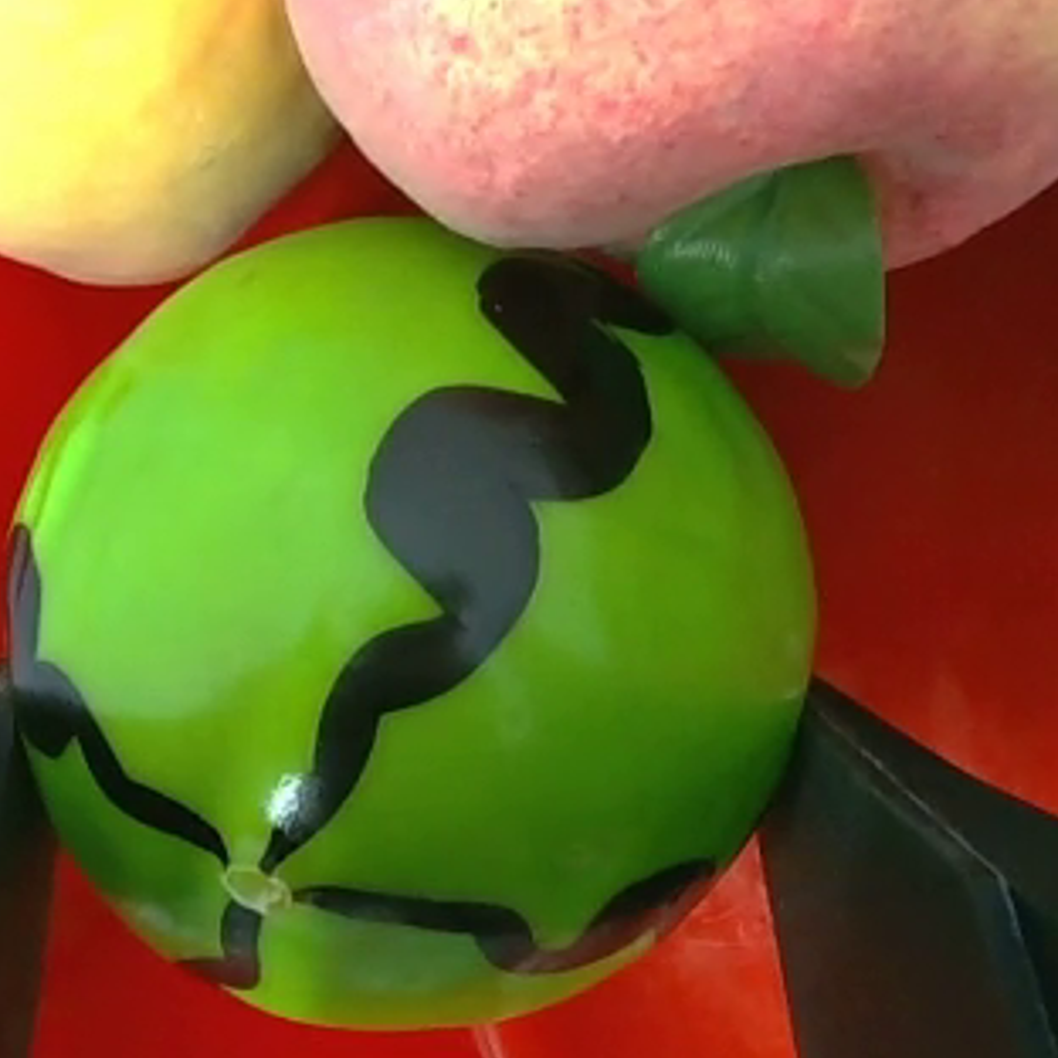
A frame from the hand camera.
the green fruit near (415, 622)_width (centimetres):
7.2
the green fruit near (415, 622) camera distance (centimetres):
10.1
